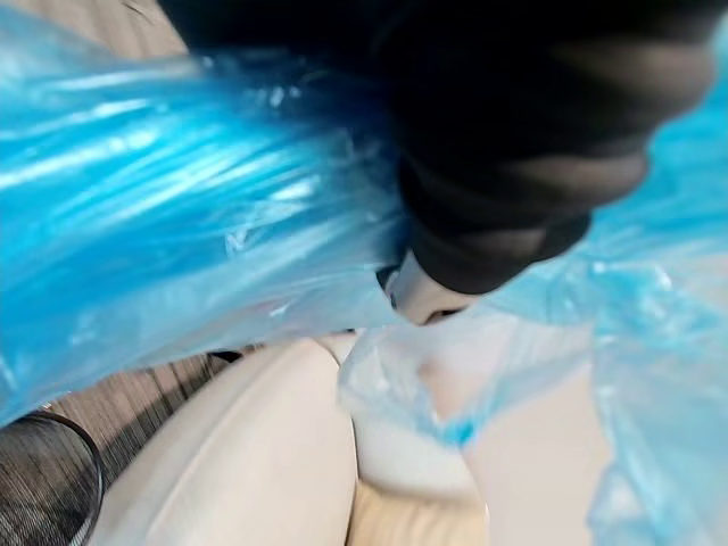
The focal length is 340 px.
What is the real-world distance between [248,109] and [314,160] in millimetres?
18

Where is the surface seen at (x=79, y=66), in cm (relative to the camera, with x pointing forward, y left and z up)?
(7.3, 6.4, 4.6)

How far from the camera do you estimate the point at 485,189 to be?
67mm

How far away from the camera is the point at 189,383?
35.00 inches

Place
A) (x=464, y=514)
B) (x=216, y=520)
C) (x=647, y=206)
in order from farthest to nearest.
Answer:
(x=464, y=514)
(x=216, y=520)
(x=647, y=206)

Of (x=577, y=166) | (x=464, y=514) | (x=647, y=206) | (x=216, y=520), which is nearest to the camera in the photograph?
(x=577, y=166)

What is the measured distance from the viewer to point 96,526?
0.45m

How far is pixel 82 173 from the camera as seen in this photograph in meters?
0.07

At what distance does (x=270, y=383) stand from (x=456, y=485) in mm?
565

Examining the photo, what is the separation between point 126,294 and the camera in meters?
0.08

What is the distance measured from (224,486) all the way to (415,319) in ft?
1.67

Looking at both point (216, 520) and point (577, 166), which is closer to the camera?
point (577, 166)

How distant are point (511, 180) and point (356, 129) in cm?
3.9

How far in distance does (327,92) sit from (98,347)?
86mm

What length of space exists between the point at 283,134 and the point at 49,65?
0.167 ft

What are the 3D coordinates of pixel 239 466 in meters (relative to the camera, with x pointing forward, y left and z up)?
(0.513, 0.202, -0.277)

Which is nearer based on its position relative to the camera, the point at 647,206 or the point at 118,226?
the point at 118,226

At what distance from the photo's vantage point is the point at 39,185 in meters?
0.07

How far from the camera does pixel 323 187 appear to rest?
0.276 feet

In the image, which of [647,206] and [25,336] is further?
[647,206]

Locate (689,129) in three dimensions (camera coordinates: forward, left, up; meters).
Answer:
(0.122, -0.113, 0.055)

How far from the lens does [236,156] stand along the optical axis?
7.7 centimetres

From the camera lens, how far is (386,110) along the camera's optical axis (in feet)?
0.25
